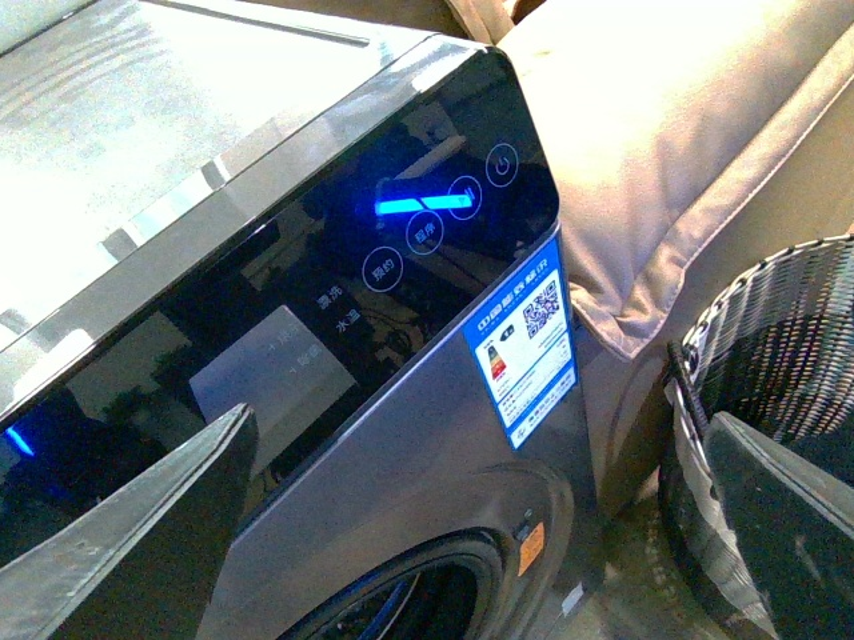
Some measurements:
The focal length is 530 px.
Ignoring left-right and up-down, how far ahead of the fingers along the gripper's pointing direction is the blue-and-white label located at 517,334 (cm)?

About 16.6 centimeters along the axis.

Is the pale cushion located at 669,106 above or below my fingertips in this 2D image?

In the 2D image, the pale cushion located at 669,106 is above the fingertips.

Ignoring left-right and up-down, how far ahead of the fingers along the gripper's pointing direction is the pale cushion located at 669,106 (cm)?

About 32.2 centimeters along the axis.

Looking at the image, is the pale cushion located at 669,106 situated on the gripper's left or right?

Right, no doubt.

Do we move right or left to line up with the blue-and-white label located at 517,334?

The answer is right.

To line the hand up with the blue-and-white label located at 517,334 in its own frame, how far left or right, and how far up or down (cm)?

Move the gripper 3.8 centimeters right and 7.9 centimeters down.

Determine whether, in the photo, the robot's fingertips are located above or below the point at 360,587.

The robot's fingertips appear above the point at 360,587 in the photo.

